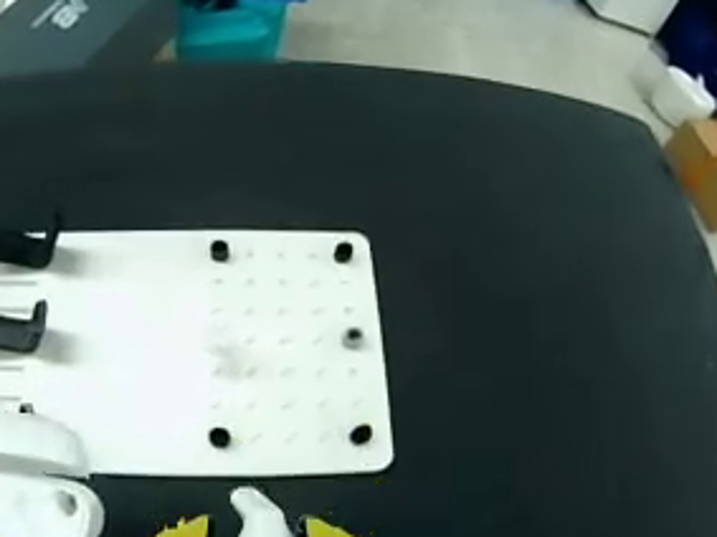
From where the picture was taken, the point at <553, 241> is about 41.8 cm away.
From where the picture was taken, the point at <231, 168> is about 38.3 cm away.
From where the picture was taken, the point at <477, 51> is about 185.1 cm away.
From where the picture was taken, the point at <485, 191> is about 42.7 cm away.
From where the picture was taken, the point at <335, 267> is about 35.0 cm away.
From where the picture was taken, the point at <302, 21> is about 172.4 cm away.
